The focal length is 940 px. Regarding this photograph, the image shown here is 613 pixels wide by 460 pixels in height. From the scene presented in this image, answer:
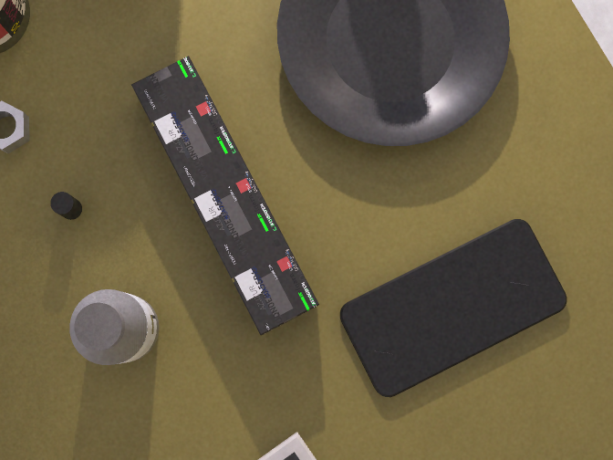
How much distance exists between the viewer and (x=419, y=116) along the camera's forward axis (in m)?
0.714

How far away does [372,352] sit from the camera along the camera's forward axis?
695 millimetres

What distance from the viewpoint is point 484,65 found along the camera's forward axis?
0.715 meters

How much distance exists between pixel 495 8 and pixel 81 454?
0.455m

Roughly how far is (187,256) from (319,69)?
0.174m

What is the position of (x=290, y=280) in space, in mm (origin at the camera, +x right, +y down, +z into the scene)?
(-11, 36, 670)

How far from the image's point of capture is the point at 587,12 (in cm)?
152.3

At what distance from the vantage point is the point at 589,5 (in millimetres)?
1524

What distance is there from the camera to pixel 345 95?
0.717 m

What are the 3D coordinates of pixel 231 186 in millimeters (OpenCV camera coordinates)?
(-54, -31, 676)

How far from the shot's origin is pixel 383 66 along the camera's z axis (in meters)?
0.725

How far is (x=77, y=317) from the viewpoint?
593 mm

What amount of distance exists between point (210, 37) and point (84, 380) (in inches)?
10.90

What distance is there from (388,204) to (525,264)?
11.2 centimetres

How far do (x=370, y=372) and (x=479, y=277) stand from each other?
0.108 meters

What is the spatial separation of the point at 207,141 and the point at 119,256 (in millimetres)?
112

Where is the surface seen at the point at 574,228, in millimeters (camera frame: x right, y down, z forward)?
(204, -1, 719)

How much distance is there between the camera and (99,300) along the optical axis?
61.3 centimetres
